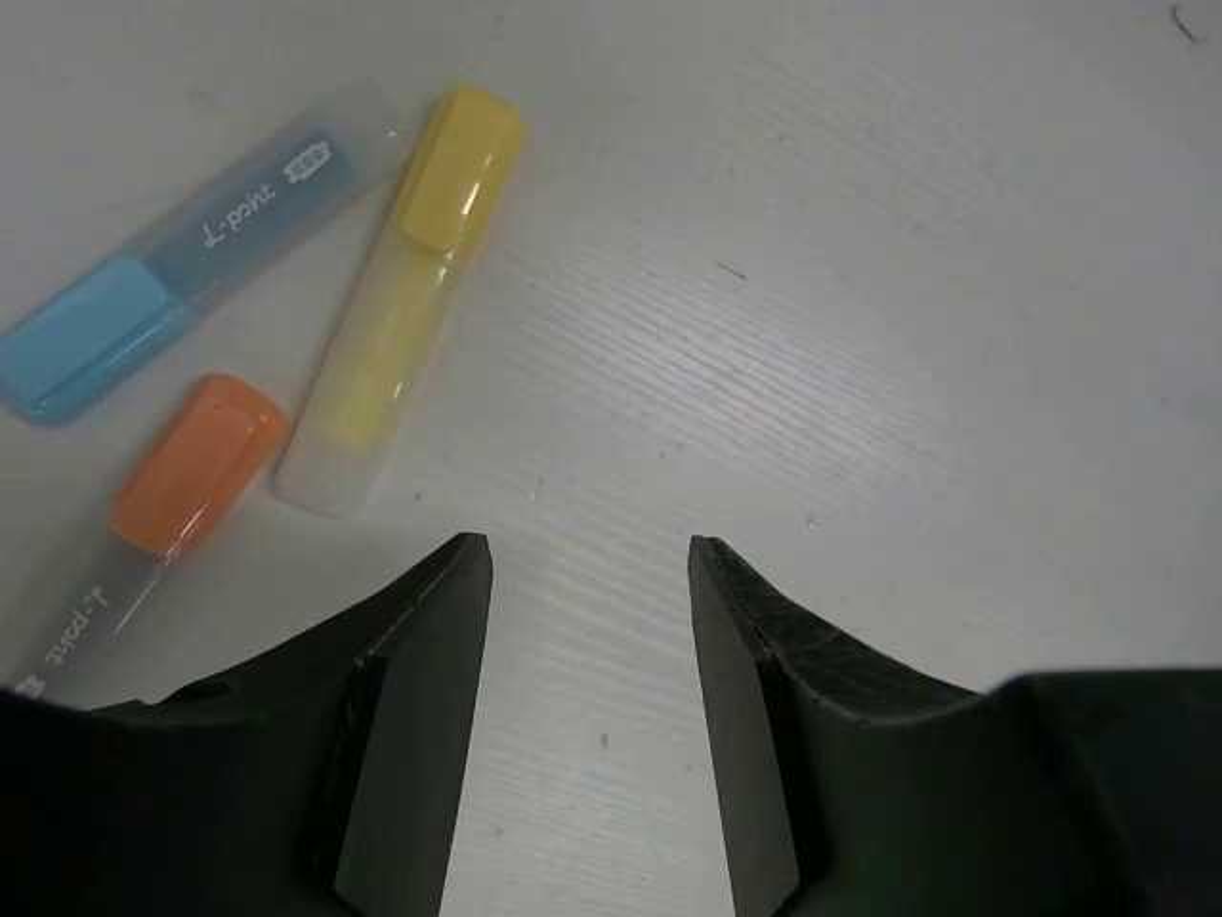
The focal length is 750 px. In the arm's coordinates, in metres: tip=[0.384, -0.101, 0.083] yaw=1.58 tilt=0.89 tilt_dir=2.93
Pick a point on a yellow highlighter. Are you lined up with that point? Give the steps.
Yellow highlighter: at (472, 142)
Spot straight below the gripper: (535, 519)
Offset right in the picture ≈ -0.018 m
Offset up in the picture ≈ 0.099 m
Picture right, in the arm's axes = (cos(yaw), sin(yaw)) = (cos(1.58), sin(1.58)) = (-0.009, 1.000)
Picture up, in the arm's axes = (-sin(yaw), cos(yaw)) = (-1.000, -0.009)
Move = offset right * picture right + offset up * picture up = -0.018 * (-0.009, 1.000) + 0.099 * (-1.000, -0.009) = (-0.099, -0.019) m
Goal = tip + move = (0.384, -0.101) + (-0.099, -0.019) = (0.285, -0.120) m
Distance to move = sqrt((-0.099)^2 + (-0.019)^2) = 0.101 m
Lined up (within 0.02 m)? 0.101 >= 0.02, so no
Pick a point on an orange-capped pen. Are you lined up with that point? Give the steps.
Orange-capped pen: at (226, 428)
Spot straight below the gripper: (535, 519)
Offset right in the picture ≈ -0.078 m
Offset up in the picture ≈ 0.026 m
Picture right, in the arm's axes = (cos(yaw), sin(yaw)) = (cos(1.58), sin(1.58)) = (-0.009, 1.000)
Picture up, in the arm's axes = (-sin(yaw), cos(yaw)) = (-1.000, -0.009)
Move = offset right * picture right + offset up * picture up = -0.078 * (-0.009, 1.000) + 0.026 * (-1.000, -0.009) = (-0.025, -0.078) m
Goal = tip + move = (0.384, -0.101) + (-0.025, -0.078) = (0.359, -0.179) m
Distance to move = sqrt((-0.025)^2 + (-0.078)^2) = 0.082 m
Lined up (within 0.02 m)? 0.082 >= 0.02, so no
